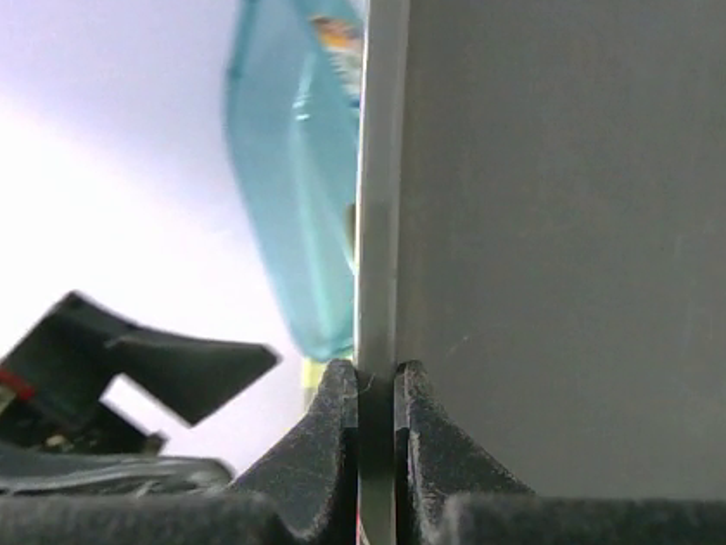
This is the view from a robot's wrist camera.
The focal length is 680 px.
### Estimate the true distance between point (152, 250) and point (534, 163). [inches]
26.9 inches.

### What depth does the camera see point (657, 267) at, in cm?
20.5 centimeters.

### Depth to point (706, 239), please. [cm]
20.6 centimeters.

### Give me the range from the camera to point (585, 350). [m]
0.203 meters.

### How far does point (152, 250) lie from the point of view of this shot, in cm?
81.3 centimeters.

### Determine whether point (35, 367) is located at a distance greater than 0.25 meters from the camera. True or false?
True.

